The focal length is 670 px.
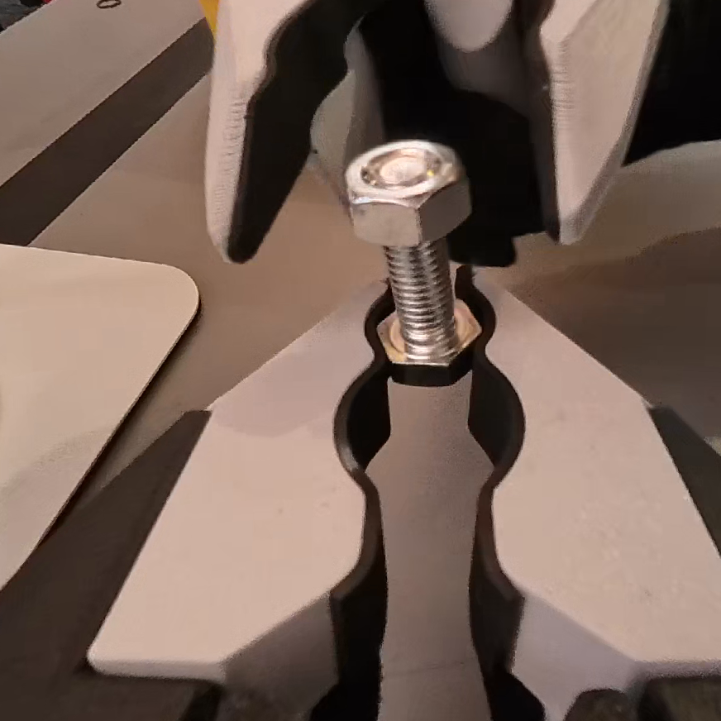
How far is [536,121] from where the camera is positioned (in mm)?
89

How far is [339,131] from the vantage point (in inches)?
5.54

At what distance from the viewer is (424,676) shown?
177mm

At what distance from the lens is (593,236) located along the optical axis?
0.29 meters

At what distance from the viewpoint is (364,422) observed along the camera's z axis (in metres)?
0.10

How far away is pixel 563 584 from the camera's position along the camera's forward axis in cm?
6.9

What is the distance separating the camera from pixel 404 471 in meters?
0.22

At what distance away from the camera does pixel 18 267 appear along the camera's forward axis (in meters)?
0.32
